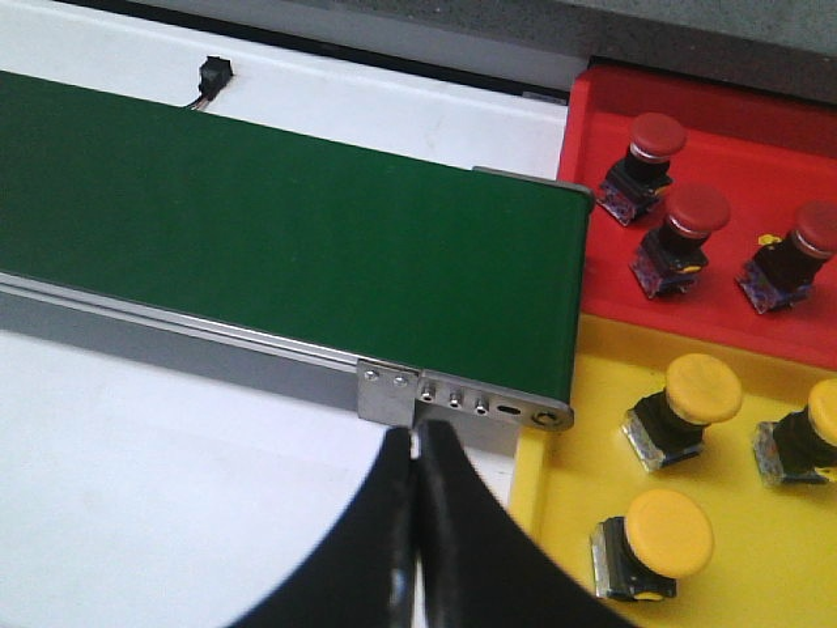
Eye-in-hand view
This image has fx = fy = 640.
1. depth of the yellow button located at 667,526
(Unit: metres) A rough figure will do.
In camera coordinates, the yellow button located at 667,526 has a depth of 0.28 metres.
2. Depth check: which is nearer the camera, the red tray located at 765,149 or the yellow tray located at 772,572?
Of the red tray located at 765,149 and the yellow tray located at 772,572, nearest the camera position is the yellow tray.
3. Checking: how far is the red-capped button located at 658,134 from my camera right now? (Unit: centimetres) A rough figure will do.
The depth of the red-capped button located at 658,134 is 43 centimetres.
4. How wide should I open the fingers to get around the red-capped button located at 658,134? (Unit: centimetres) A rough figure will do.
The true width of the red-capped button located at 658,134 is 3 centimetres.
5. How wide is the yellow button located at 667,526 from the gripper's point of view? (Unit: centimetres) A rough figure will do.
The span of the yellow button located at 667,526 from edge to edge is 4 centimetres.
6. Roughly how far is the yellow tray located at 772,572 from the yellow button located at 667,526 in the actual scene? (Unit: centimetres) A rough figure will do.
The direct distance between the yellow tray located at 772,572 and the yellow button located at 667,526 works out to 11 centimetres.
